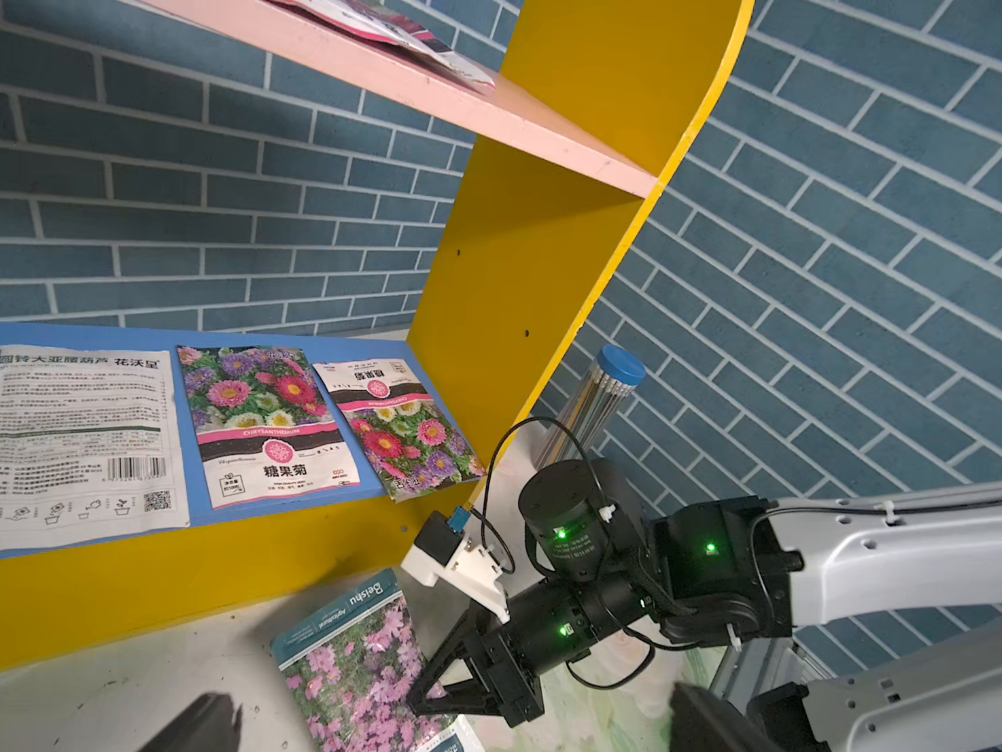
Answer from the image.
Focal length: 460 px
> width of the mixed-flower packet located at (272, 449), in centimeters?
10.8 centimeters.
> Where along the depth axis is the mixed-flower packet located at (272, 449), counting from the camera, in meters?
0.370 meters.
